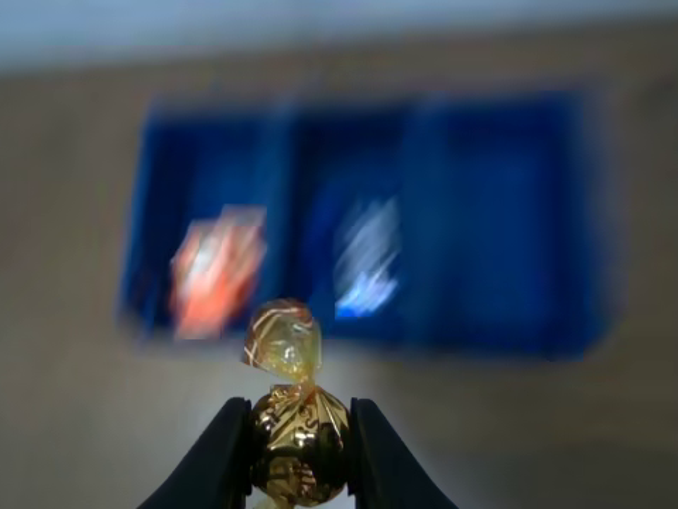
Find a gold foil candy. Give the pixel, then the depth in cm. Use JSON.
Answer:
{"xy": [283, 341], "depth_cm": 8.9}

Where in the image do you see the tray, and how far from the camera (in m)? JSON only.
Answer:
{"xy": [497, 225], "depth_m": 0.359}

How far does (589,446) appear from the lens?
31.6 cm

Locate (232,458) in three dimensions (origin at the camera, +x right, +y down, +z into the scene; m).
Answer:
(-0.016, 0.031, 0.069)

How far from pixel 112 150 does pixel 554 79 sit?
0.388 metres

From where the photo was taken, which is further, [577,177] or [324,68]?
[324,68]

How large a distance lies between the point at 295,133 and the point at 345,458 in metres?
0.275

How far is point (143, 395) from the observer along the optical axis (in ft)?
1.144

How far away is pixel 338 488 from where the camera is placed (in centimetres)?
8.4

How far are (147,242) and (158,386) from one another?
12.1 cm

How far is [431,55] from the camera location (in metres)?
0.410

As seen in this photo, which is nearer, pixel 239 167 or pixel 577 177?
pixel 577 177

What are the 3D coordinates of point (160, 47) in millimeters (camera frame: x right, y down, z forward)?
(-165, -191, 417)

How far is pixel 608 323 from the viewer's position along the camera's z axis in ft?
1.106

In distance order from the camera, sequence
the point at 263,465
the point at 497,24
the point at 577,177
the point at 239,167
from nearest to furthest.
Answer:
the point at 263,465, the point at 577,177, the point at 239,167, the point at 497,24

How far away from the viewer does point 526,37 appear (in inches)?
15.96

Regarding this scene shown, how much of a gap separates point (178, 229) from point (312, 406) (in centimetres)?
27.9

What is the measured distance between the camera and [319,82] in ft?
1.352

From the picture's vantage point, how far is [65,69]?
0.439 m
